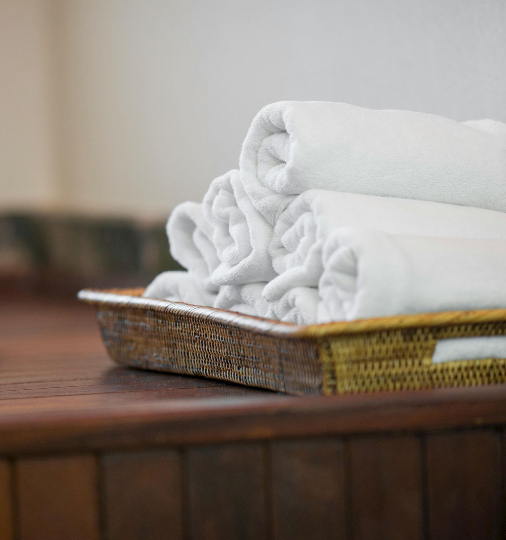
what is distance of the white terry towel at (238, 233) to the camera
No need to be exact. Looks like 99 cm.
